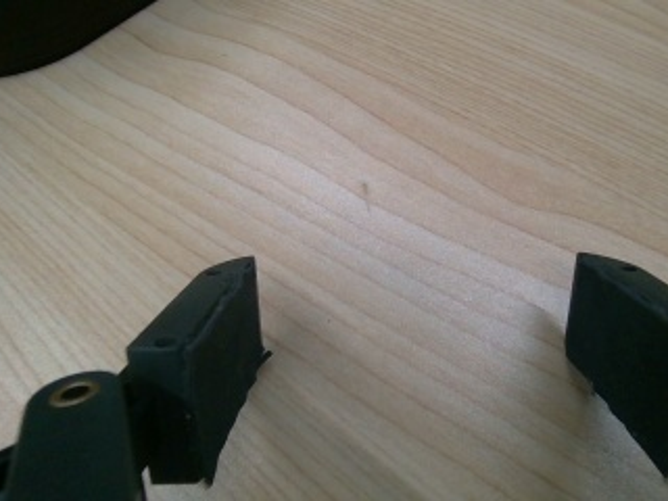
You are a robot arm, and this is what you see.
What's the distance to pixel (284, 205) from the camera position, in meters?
roughly 0.127 meters
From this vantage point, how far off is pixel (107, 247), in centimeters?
roughly 12.5 centimeters
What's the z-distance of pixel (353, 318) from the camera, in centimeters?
roughly 10.9 centimeters
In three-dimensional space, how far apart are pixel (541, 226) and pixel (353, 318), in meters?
roughly 0.056 meters
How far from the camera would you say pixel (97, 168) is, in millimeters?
roughly 139 millimeters
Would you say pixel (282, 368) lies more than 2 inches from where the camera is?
yes
